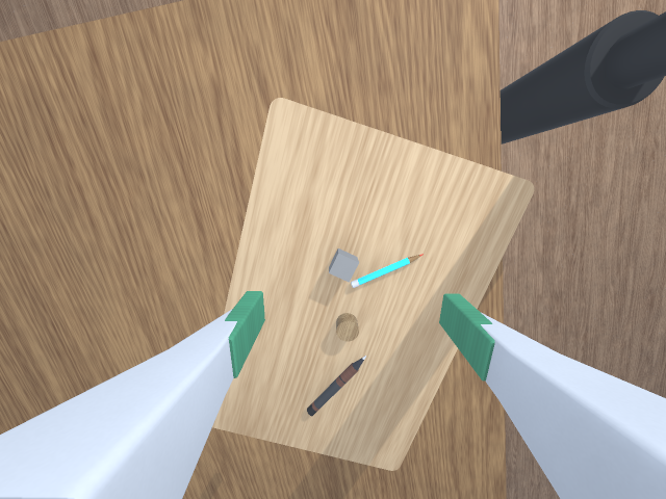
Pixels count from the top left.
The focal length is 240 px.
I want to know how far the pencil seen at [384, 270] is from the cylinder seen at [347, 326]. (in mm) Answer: 90 mm.
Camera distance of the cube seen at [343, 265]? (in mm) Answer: 291 mm.
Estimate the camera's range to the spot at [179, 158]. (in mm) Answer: 291 mm.
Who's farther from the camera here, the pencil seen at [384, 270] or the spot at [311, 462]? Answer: The spot at [311, 462].
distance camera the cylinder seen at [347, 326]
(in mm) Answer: 317 mm.
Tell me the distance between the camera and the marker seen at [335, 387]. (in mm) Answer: 350 mm.
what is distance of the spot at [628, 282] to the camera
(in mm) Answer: 1134 mm.
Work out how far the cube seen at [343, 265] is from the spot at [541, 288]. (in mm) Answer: 1319 mm.
